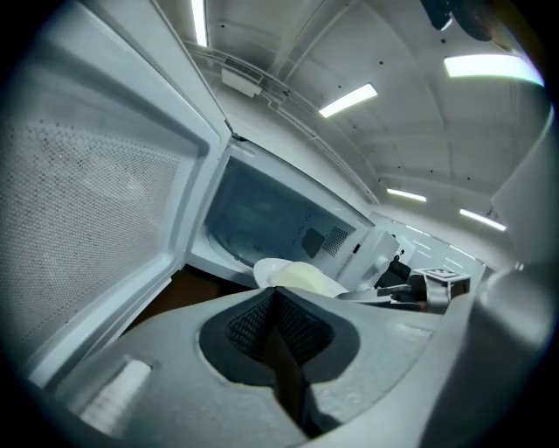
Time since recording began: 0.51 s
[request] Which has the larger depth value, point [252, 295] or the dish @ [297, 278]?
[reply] the dish @ [297, 278]
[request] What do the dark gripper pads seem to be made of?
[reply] Textured black rubber or plastic
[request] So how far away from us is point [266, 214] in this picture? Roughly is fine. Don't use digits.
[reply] four hundred ninety-eight millimetres
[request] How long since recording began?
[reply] It has been 0.51 s since recording began.
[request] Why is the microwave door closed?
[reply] The microwave door isn't closed; it is open.
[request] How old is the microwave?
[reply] Can't tell from the photo
